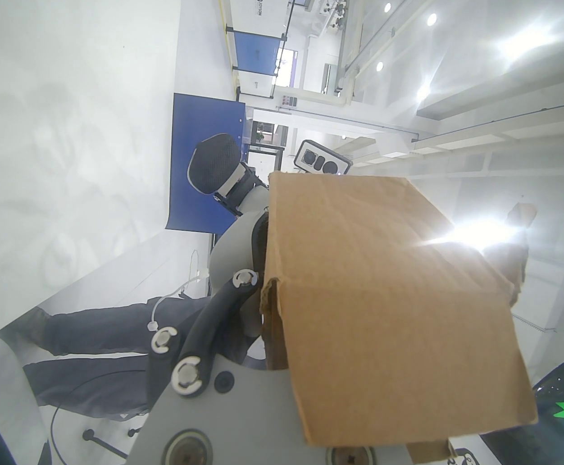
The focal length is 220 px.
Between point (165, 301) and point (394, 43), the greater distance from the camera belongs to point (394, 43).
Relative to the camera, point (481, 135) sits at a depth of 12ft.
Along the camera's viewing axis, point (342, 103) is 18ft out.
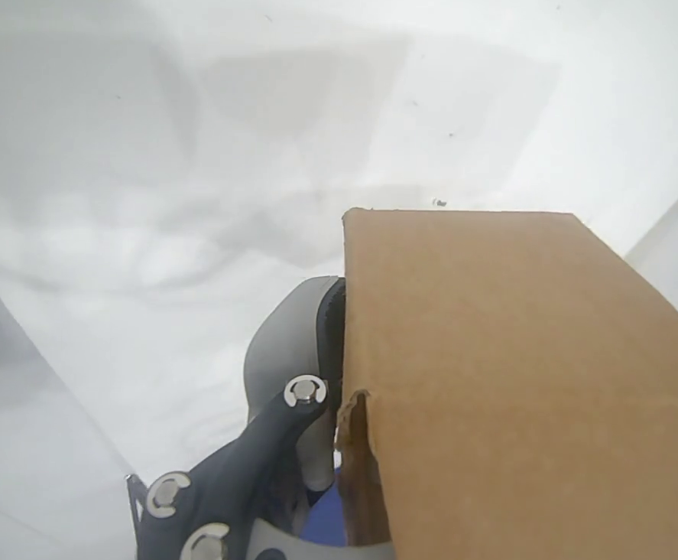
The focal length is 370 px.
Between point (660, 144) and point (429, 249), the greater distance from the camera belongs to point (660, 144).
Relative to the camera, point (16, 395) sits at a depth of 3ft.
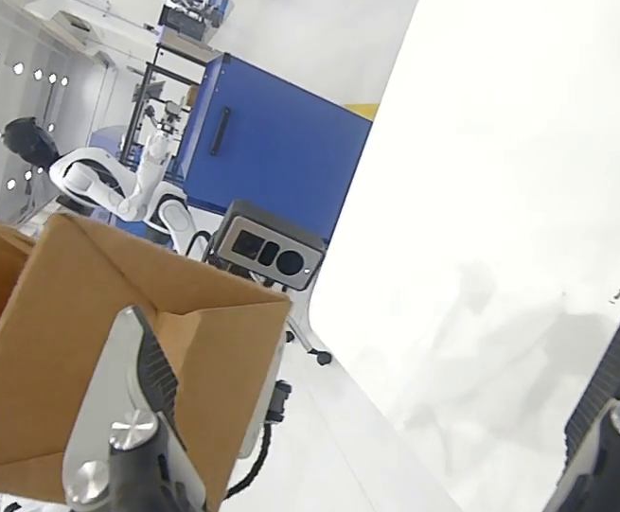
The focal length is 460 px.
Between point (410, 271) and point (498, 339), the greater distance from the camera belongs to point (410, 271).
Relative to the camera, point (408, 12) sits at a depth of 7ft.
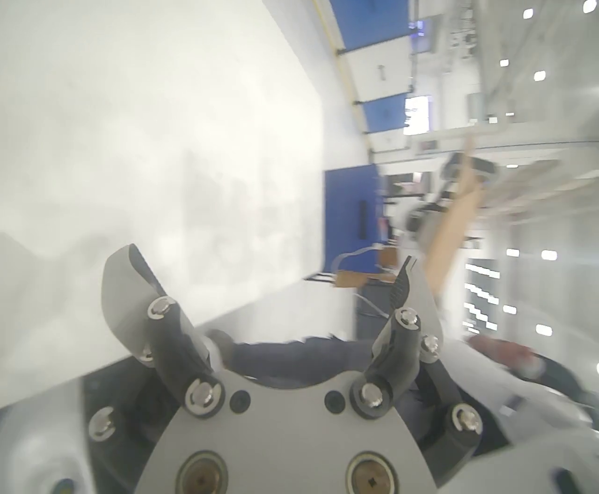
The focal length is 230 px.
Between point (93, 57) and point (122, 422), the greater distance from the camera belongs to point (93, 57).
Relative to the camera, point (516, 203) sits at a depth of 18ft.
